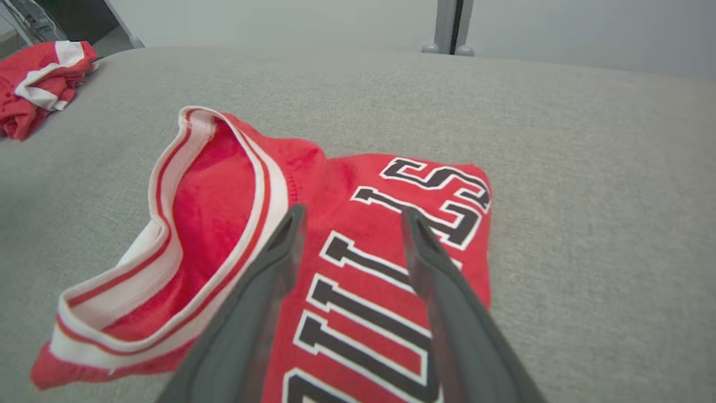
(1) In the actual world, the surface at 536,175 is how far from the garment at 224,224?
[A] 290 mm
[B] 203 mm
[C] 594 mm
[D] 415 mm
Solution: B
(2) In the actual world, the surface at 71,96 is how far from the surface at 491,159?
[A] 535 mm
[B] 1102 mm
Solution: A
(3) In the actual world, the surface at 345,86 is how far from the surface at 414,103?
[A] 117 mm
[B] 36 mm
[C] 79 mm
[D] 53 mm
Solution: C
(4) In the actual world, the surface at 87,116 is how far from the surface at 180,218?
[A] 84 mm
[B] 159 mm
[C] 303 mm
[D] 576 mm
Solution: C
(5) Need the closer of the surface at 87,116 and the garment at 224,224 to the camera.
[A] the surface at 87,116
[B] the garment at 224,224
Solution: B
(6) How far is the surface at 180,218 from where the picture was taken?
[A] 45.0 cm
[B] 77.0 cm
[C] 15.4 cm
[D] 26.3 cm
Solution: C
